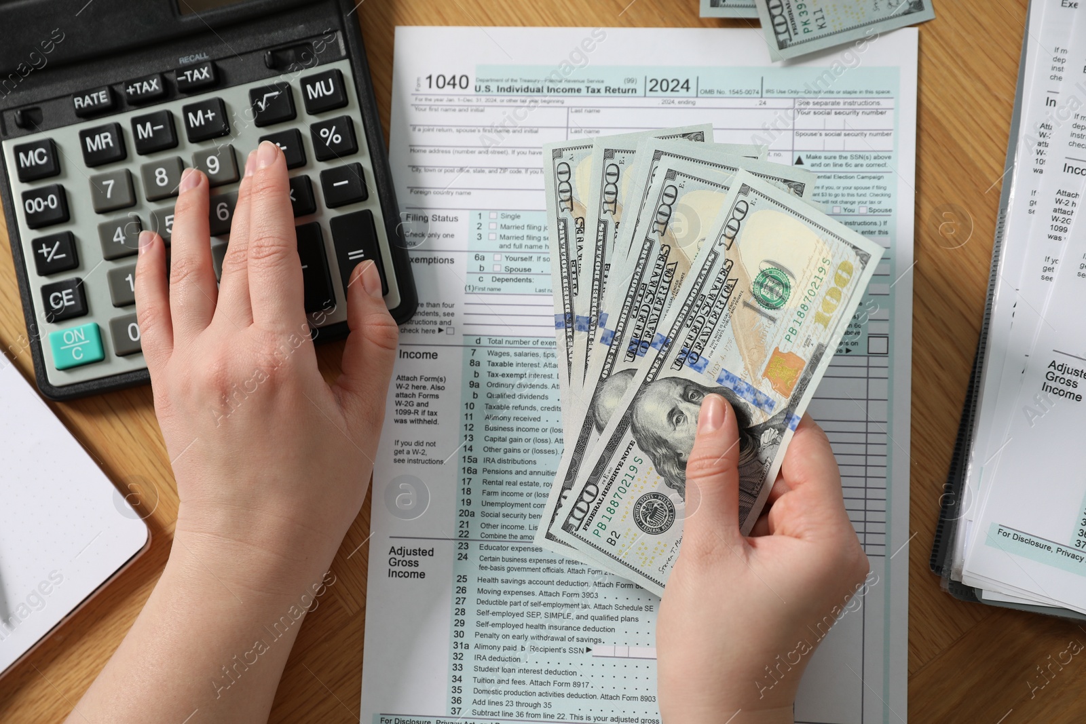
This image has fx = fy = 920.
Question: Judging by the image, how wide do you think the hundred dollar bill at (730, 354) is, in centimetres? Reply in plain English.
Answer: The true width of the hundred dollar bill at (730, 354) is 5.9cm.

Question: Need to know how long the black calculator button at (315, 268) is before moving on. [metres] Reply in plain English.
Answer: The longest measurement of the black calculator button at (315, 268) is around 0.033m.

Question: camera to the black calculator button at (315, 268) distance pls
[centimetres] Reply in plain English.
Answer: The black calculator button at (315, 268) sits 34.8cm from the camera.

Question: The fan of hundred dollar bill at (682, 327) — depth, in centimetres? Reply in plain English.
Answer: The fan of hundred dollar bill at (682, 327) sits 34.1cm from the camera.

